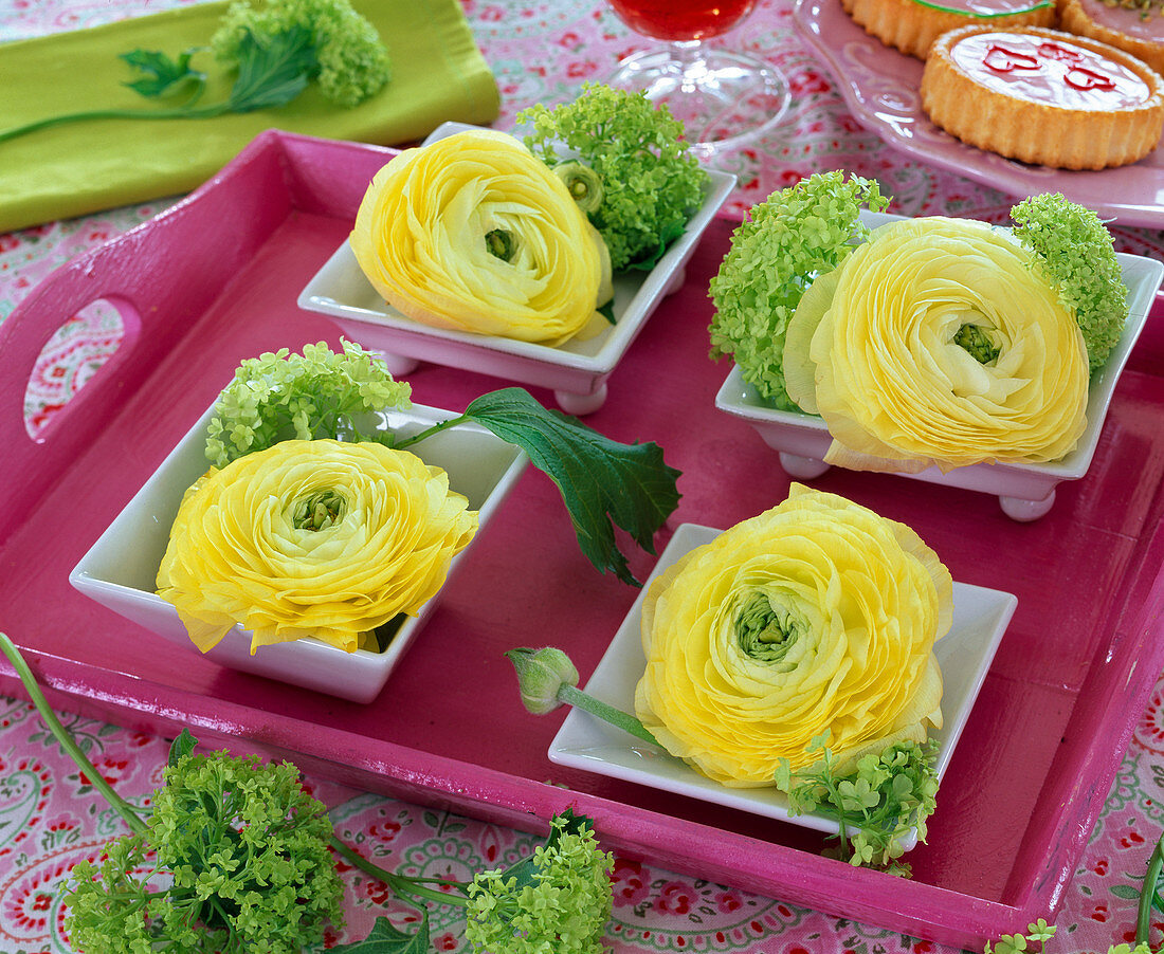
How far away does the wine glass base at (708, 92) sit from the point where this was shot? around 82.7 cm
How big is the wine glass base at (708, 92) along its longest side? around 7.3 cm
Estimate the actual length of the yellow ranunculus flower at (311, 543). around 8.9 cm
